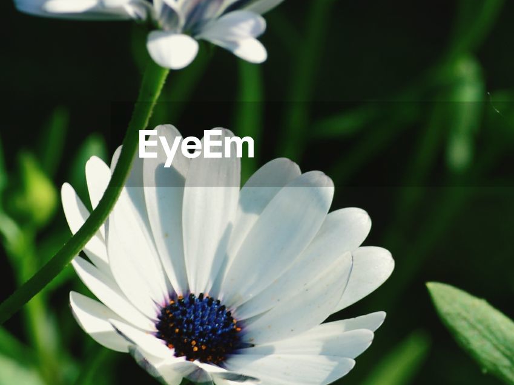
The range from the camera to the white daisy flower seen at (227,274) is 24.0 cm.
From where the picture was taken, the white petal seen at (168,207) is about 23.6 cm away.
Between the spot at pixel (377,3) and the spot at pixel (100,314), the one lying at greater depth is the spot at pixel (377,3).
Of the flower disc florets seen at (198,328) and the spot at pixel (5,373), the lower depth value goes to the flower disc florets seen at (198,328).
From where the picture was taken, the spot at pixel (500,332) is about 22.7 cm away.
